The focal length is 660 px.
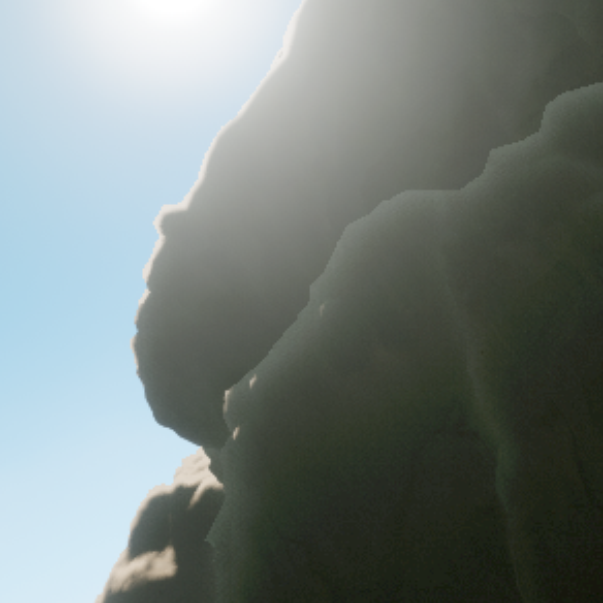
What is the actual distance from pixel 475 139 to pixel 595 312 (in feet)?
70.6

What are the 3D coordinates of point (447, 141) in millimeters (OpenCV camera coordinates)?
(7315, -8357, 35037)

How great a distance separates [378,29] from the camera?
118ft

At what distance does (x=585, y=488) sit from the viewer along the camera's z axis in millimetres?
14348

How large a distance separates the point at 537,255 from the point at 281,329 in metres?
25.7

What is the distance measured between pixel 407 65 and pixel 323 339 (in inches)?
946

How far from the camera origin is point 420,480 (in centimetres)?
1724

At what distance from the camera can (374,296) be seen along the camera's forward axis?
1749 cm

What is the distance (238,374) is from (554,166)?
27.6 m

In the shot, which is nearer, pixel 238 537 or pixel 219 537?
pixel 238 537

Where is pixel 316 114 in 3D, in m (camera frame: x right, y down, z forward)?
(0.66, -10.20, 35.86)

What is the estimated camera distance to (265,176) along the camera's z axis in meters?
37.7

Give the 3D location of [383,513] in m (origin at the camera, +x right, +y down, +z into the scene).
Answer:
(1.90, 5.17, 16.72)

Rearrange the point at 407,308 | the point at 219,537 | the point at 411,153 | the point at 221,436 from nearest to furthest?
the point at 407,308
the point at 219,537
the point at 411,153
the point at 221,436

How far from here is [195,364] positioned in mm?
43860

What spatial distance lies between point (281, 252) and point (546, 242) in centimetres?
2418

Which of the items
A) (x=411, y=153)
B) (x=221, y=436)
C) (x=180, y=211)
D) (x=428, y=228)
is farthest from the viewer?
(x=221, y=436)

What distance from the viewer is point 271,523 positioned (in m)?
17.3

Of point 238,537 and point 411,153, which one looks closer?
point 238,537

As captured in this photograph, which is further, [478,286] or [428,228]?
[428,228]

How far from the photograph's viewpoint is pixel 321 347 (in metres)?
17.0

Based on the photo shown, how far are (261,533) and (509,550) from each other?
598 cm

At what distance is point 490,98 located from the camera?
36456 mm
